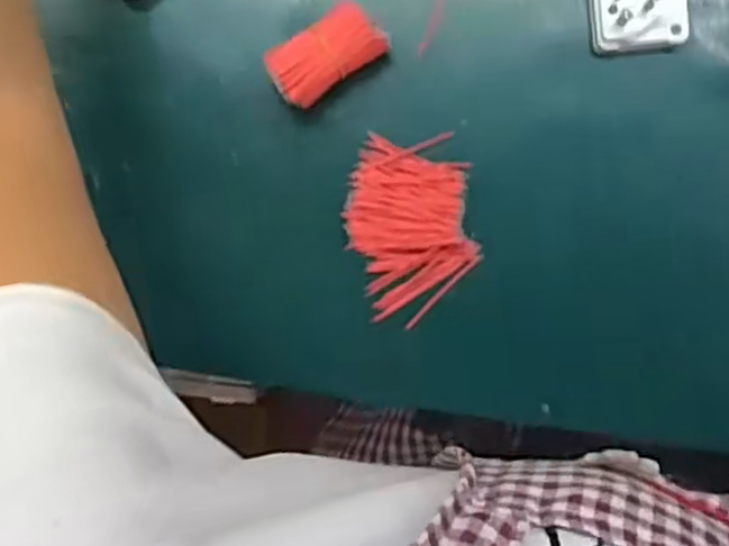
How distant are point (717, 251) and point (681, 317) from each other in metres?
0.040

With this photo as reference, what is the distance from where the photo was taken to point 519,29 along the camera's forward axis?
1.435 ft

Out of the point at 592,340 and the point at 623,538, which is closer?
the point at 623,538

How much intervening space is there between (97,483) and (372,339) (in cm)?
24.6

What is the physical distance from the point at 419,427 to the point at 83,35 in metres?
0.317

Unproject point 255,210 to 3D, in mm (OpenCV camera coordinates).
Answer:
(-59, -34, 451)

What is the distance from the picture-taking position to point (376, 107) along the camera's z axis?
17.73 inches

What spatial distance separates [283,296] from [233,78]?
121mm

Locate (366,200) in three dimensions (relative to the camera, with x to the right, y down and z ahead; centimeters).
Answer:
(0.1, -3.8, 43.1)

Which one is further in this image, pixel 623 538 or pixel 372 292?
pixel 372 292

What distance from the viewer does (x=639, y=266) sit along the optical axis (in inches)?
17.44

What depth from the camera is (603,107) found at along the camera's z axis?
0.436m

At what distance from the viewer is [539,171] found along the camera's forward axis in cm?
44.8

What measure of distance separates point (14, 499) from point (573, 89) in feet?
1.087

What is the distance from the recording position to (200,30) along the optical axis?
17.67 inches

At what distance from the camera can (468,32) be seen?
1.449 feet

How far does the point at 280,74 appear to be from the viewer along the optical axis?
1.356 feet

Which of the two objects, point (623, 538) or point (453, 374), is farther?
point (453, 374)

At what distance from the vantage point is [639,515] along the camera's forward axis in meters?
0.299

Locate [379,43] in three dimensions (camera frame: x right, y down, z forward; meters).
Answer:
(0.008, -0.118, 0.424)

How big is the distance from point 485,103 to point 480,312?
0.378 feet
